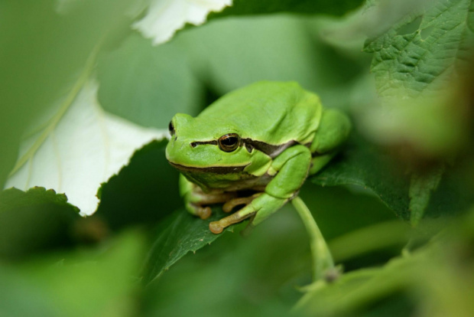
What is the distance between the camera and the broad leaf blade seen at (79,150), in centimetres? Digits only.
14.5
